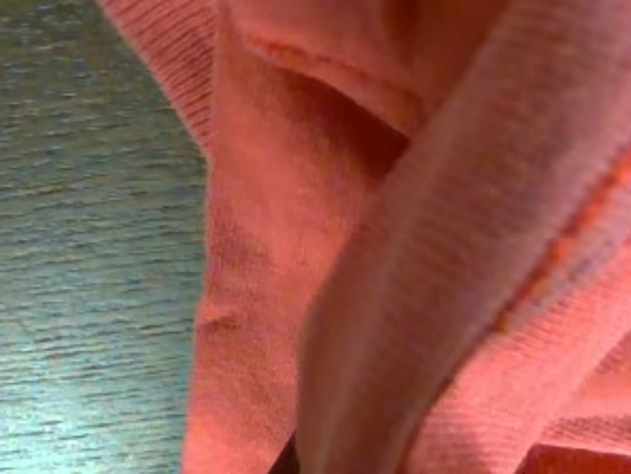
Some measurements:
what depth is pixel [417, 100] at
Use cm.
About 9.3 centimeters

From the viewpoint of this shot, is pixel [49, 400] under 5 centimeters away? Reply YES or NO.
NO

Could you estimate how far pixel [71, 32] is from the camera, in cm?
About 9.7 centimeters

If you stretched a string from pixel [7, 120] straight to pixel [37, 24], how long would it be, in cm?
About 1.5 centimeters

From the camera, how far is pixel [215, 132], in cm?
About 10.1 centimeters

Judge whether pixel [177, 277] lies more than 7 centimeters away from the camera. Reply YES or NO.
YES

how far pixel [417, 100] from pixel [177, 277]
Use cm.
About 4.8 centimeters

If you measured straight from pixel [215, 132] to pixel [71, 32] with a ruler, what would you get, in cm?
About 2.4 centimeters

